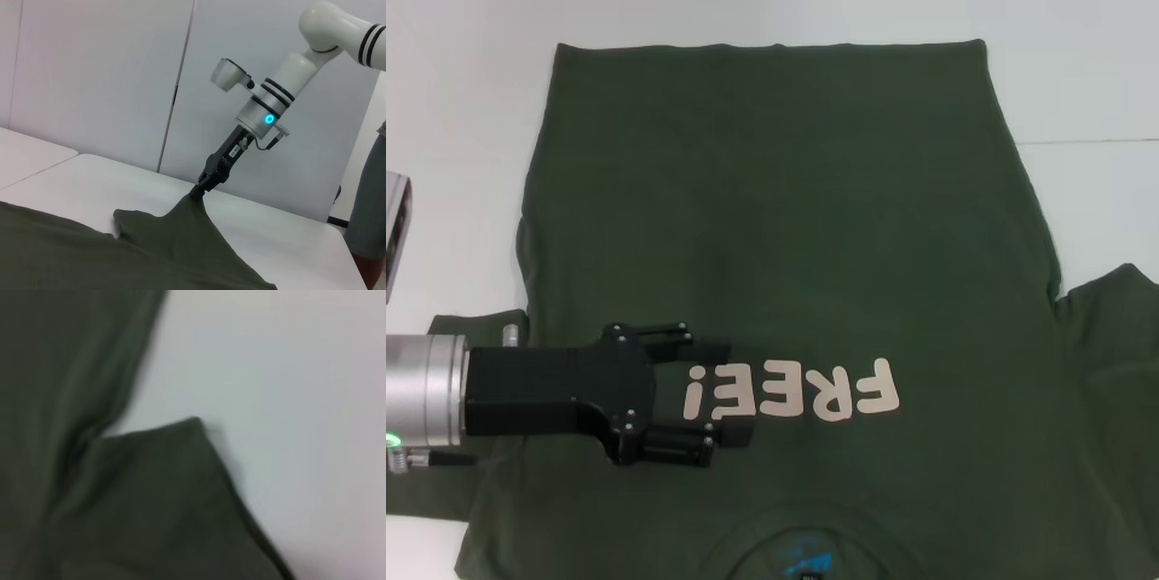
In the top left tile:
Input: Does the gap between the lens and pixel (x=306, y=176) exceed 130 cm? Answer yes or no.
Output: no
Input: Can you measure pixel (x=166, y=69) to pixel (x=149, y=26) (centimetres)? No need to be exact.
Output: 9 cm
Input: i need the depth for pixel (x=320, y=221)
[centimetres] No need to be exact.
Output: 79 cm
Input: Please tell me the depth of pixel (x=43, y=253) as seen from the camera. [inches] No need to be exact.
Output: 18 in
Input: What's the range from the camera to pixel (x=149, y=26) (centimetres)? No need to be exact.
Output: 77 cm
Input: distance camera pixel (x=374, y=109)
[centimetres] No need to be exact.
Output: 199 cm
